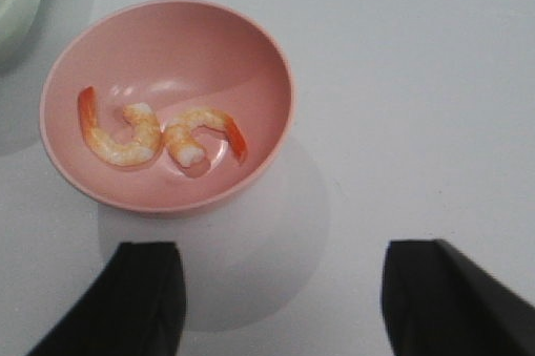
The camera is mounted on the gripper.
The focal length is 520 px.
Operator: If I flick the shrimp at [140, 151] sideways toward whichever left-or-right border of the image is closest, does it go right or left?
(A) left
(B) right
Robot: (A) left
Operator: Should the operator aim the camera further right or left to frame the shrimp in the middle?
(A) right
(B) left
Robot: (B) left
